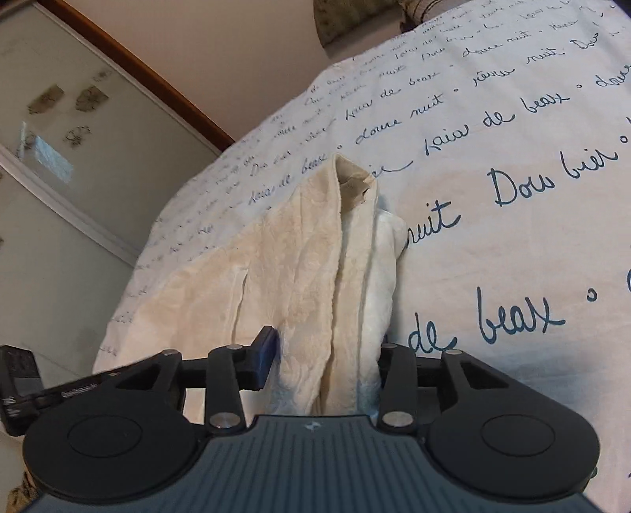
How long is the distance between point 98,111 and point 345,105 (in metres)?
1.283

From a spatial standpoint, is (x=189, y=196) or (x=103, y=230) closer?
(x=189, y=196)

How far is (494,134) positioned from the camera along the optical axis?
148 mm

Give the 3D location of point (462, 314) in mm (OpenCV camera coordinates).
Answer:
(65, 22, 116)

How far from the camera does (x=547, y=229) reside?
0.333ft

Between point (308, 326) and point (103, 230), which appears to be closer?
point (308, 326)

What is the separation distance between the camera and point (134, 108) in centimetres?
110.2

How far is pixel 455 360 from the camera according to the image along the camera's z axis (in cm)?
8.3

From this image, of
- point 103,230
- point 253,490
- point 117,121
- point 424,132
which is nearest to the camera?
point 253,490

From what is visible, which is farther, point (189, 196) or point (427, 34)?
point (189, 196)

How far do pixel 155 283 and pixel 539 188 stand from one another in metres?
0.516

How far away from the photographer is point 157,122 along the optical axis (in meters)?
1.201

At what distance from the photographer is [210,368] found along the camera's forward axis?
81mm

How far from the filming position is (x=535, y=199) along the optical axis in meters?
0.112

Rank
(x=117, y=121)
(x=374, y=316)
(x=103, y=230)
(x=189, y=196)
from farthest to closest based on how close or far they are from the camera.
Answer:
(x=117, y=121)
(x=103, y=230)
(x=189, y=196)
(x=374, y=316)

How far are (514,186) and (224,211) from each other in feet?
1.175

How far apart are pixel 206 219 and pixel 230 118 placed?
121.5 cm

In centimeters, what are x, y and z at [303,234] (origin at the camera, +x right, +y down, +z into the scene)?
(-0.5, -1.5, 14.4)

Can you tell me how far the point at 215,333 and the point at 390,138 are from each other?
203mm

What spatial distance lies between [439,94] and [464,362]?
0.233 meters

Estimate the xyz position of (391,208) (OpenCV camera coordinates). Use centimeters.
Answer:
(5.0, -3.6, 18.2)

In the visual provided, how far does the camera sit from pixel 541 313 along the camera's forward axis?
0.090 m

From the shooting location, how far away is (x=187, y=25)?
3.109 ft
